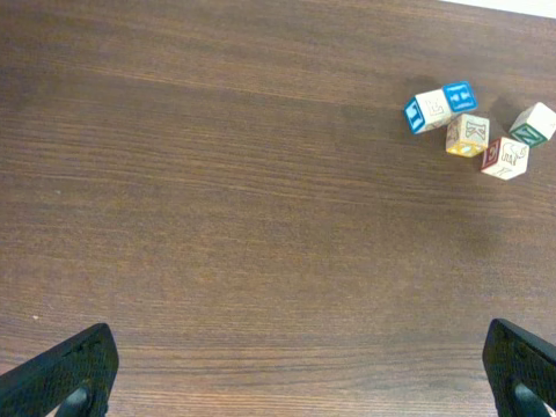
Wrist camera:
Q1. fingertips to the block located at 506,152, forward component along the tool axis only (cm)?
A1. 28.7

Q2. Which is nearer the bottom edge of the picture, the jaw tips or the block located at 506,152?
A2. the jaw tips

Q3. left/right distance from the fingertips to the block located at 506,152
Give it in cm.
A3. 20.1 to the right

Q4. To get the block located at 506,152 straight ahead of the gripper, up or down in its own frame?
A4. down

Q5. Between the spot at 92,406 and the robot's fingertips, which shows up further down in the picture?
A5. the spot at 92,406

